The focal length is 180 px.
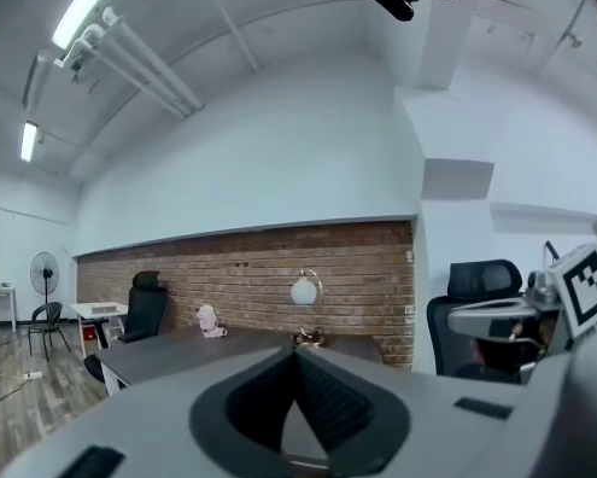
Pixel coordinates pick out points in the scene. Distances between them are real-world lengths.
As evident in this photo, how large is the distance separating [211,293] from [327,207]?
1026 mm

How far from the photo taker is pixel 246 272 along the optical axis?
1.202 meters

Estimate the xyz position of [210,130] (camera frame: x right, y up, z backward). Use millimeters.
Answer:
(-770, 975, -1421)

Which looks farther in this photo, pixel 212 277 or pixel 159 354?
pixel 212 277

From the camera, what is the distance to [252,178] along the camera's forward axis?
3.850 feet

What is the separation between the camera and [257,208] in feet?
3.661

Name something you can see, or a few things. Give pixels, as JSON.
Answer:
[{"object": "standing fan", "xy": [41, 272]}]

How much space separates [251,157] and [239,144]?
19.7 cm

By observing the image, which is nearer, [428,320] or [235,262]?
[428,320]

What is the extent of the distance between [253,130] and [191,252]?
108.3 cm

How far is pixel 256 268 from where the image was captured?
1.189 metres

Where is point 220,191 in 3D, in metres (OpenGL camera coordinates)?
(-0.555, 0.347, -1.229)

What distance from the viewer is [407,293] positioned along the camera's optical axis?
92.1 cm

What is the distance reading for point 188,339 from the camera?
0.818 m

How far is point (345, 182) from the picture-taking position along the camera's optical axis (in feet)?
3.290

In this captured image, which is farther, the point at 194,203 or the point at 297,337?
the point at 194,203

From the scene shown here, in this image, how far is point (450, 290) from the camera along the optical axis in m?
0.606

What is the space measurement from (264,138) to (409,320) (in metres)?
1.507
